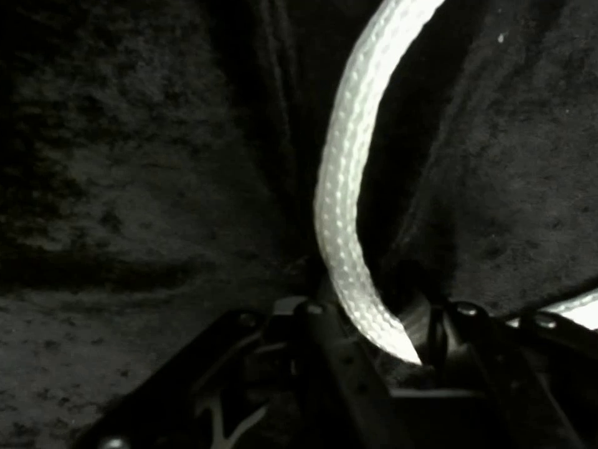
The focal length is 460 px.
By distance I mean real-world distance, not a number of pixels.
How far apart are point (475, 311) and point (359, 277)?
4.0cm

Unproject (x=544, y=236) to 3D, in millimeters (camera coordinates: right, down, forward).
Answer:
(93, 5, 177)

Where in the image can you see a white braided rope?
(346,162)

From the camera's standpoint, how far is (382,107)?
0.502 feet

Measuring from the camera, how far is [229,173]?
15.7cm

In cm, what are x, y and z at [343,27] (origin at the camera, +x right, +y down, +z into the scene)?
(1.4, -6.1, 14.2)

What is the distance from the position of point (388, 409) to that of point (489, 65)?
11.8cm

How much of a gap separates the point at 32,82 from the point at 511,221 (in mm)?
172

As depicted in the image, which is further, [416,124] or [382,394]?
[416,124]

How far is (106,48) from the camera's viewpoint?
0.139 m

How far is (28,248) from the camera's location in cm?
16.2

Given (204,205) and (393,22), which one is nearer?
(393,22)

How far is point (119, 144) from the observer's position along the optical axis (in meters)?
0.150

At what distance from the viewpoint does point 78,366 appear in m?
0.183

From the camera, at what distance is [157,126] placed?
0.149 meters

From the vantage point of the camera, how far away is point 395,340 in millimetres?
168

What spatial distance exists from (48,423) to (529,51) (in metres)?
0.235

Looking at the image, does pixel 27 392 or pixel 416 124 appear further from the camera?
pixel 27 392
